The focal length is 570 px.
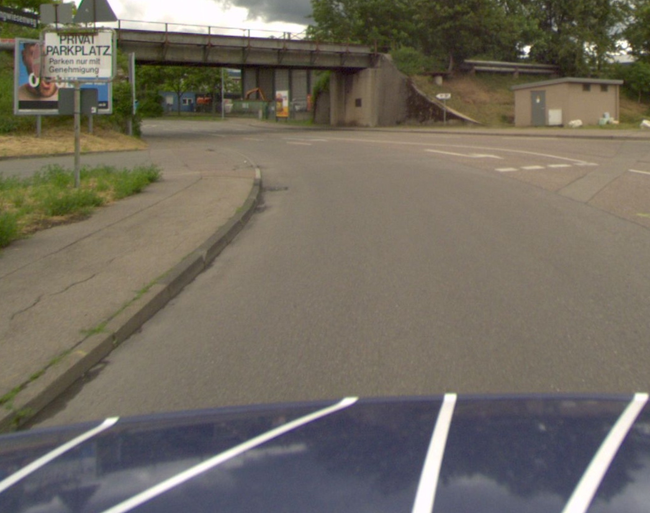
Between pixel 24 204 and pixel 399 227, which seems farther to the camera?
pixel 24 204

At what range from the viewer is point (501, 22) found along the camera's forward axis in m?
38.3

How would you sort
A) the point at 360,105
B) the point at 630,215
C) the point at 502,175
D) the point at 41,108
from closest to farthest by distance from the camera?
the point at 630,215 → the point at 502,175 → the point at 41,108 → the point at 360,105

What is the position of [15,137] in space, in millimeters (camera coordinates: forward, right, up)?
(23718, -11192, 4656)

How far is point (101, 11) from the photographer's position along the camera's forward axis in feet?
31.7

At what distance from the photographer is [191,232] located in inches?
324

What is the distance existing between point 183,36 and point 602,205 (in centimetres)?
3194

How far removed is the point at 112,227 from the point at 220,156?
1355 centimetres

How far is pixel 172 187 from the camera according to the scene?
1265 cm

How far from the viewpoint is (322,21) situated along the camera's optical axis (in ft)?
155

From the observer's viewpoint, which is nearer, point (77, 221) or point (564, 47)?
point (77, 221)

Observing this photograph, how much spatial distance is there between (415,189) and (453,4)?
105ft

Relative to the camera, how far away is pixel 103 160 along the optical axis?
20.4 m

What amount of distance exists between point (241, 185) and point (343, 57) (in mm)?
29882

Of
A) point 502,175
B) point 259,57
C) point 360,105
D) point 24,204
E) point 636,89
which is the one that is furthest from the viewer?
point 636,89

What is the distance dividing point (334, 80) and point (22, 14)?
20869 millimetres

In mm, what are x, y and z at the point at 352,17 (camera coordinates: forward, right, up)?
(50297, 2360, 21857)

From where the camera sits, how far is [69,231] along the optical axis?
8.43 meters

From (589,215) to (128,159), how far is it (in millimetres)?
17051

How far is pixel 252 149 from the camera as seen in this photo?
24790mm

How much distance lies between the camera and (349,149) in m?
22.2

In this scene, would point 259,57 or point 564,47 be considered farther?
point 564,47

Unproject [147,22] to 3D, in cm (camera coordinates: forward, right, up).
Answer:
(3258, -982, 1308)
